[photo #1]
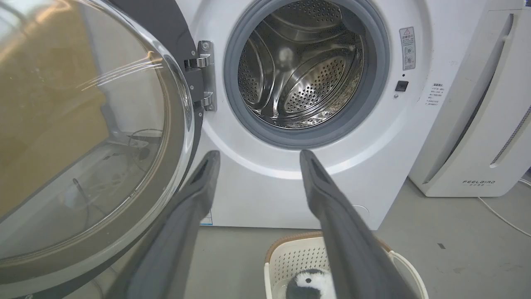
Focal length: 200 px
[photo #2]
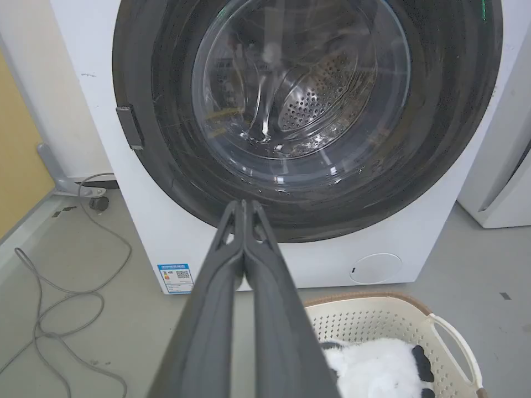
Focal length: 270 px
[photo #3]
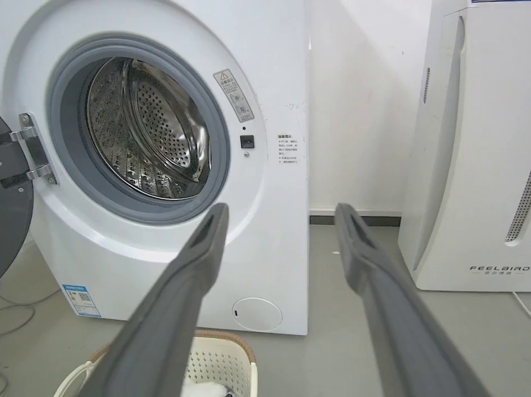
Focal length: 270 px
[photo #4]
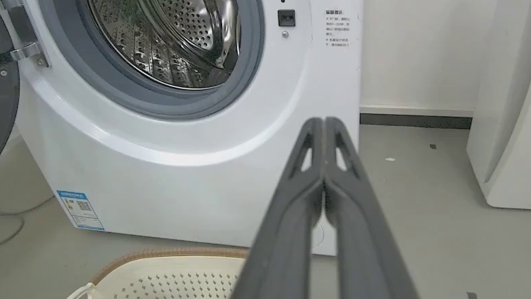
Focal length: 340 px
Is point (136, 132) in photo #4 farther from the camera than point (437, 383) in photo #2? yes
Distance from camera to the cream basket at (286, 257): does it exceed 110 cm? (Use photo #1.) no
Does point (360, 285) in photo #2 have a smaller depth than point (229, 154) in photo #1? no
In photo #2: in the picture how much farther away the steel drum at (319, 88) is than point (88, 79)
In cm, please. 8.2
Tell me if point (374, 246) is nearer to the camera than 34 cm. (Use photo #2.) no
